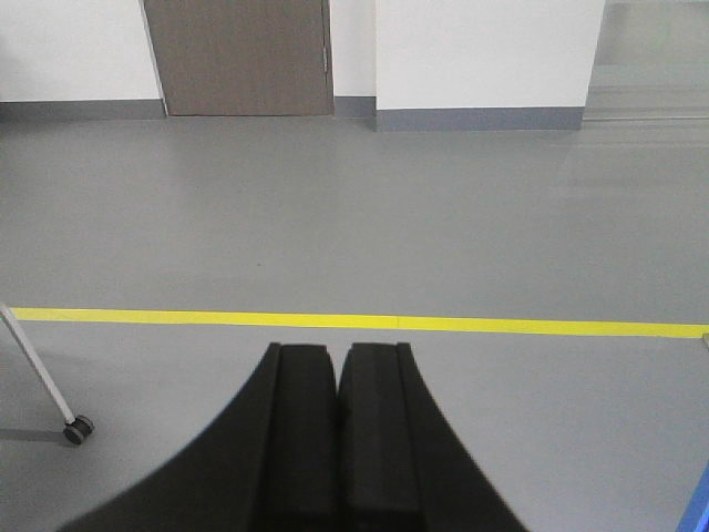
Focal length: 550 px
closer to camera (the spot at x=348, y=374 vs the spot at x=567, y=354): spot at x=348, y=374
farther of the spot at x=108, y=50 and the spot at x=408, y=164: spot at x=108, y=50
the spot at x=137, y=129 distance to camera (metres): 2.94
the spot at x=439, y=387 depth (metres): 1.27
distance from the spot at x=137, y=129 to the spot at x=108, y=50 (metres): 0.43
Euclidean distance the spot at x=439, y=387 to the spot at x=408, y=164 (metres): 1.27
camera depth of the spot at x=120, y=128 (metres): 2.97
